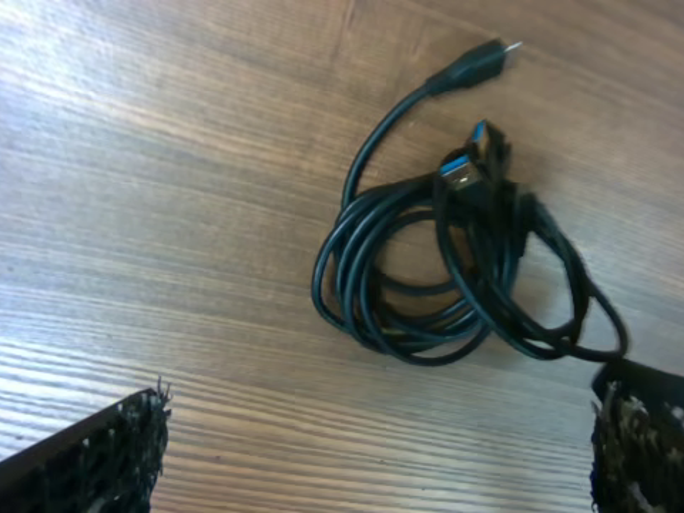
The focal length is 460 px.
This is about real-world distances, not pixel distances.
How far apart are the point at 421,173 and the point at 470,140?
0.032 meters

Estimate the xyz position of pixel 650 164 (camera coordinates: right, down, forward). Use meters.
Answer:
(0.194, -0.058, 0.273)

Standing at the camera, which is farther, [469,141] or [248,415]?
[248,415]

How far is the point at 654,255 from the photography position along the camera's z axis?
288 mm

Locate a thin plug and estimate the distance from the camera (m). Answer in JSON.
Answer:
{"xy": [500, 54], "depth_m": 0.232}

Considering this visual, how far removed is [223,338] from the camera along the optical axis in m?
0.266

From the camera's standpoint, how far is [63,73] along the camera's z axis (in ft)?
0.741

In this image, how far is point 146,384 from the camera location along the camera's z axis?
0.267 meters

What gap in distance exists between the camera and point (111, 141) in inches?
9.26

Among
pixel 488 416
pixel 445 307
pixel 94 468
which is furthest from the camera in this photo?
pixel 488 416

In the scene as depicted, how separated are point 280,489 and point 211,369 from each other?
0.093m

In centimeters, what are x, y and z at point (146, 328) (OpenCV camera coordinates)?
(-10.5, 3.9, 25.9)

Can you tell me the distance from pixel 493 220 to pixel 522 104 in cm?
7.6

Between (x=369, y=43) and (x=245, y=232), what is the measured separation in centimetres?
11.8

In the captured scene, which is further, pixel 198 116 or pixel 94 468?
pixel 198 116

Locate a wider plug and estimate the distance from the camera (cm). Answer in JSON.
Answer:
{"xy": [479, 143], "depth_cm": 22.8}

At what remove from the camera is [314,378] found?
27.9 centimetres

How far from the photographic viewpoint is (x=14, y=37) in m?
0.221

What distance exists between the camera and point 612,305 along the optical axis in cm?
29.2
